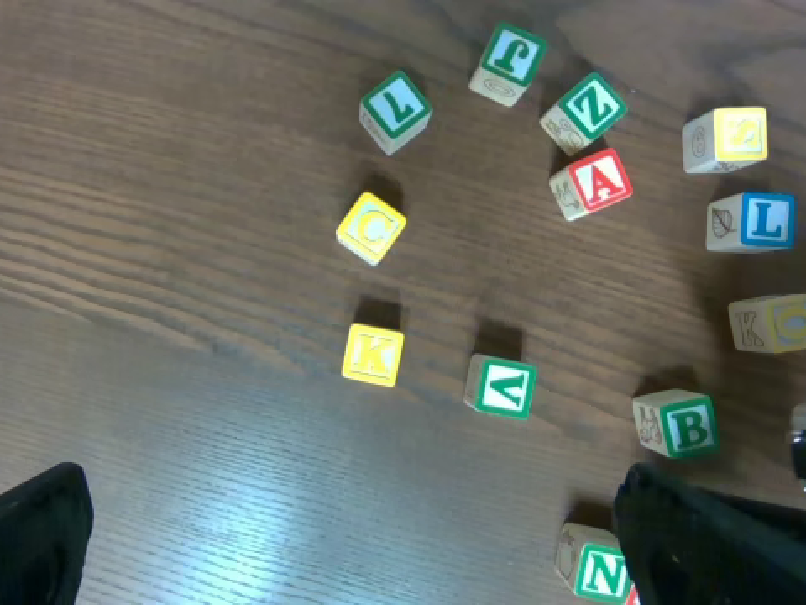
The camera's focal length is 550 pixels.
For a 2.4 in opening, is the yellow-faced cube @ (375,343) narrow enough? Yes.
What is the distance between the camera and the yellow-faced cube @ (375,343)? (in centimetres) 30.2 cm.
